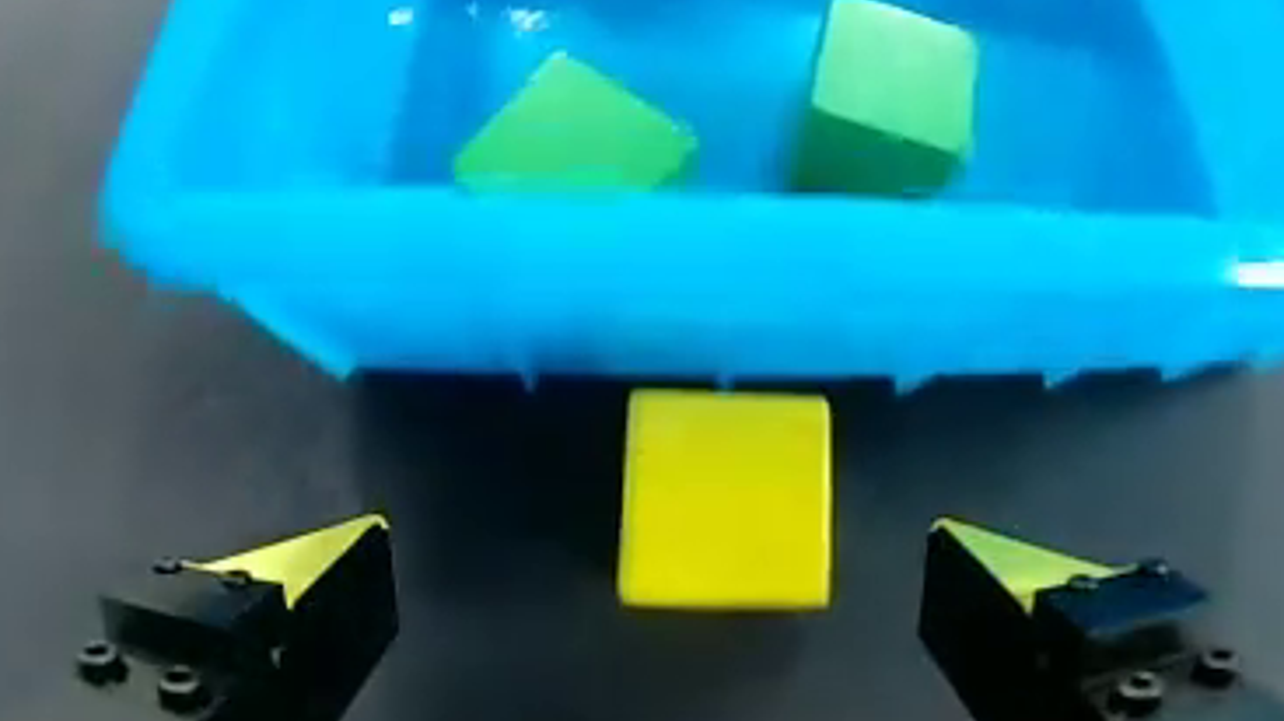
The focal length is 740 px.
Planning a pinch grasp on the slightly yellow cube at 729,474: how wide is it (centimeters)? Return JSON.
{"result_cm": 2.9}
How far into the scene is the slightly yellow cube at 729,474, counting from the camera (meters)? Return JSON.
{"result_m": 0.102}
